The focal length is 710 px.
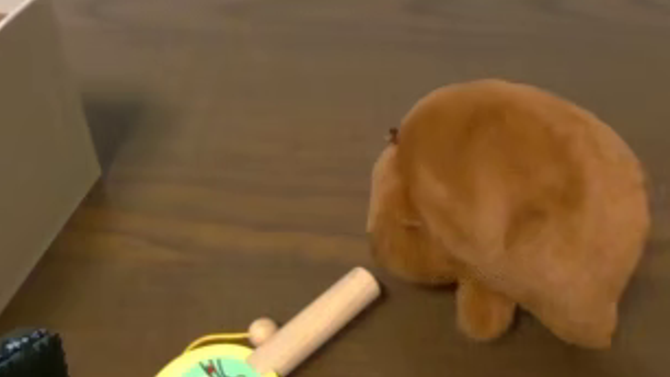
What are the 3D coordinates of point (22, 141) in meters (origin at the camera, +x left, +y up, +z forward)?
(0.129, 0.020, 0.307)

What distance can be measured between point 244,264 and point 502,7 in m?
0.291

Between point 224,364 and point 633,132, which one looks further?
point 633,132

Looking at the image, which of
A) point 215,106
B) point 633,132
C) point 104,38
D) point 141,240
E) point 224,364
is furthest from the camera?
point 104,38

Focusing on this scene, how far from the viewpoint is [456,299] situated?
11.59 inches

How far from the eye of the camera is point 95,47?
0.474 m

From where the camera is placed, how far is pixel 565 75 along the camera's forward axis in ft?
1.392

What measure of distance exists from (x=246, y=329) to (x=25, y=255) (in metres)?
0.108

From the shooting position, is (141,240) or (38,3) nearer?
(38,3)

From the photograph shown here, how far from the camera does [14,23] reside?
28.7 centimetres

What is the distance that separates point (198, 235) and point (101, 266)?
1.68 inches

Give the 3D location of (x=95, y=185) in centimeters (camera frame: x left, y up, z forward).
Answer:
(11.9, 0.2, 36.6)

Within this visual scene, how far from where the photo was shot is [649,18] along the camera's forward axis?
1.570 feet

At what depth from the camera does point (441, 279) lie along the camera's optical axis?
28.4 cm

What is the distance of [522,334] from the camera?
0.918 feet

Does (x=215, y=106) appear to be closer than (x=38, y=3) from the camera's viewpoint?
No

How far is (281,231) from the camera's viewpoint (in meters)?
0.333

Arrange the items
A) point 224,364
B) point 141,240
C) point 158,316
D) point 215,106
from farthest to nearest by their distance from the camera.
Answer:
point 215,106
point 141,240
point 158,316
point 224,364

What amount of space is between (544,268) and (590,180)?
1.36 inches

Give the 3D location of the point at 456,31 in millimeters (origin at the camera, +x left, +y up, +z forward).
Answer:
(-83, 106, 472)

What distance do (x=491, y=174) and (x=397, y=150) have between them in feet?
0.145

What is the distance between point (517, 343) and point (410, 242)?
0.188 feet

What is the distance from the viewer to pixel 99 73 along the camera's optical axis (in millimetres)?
449
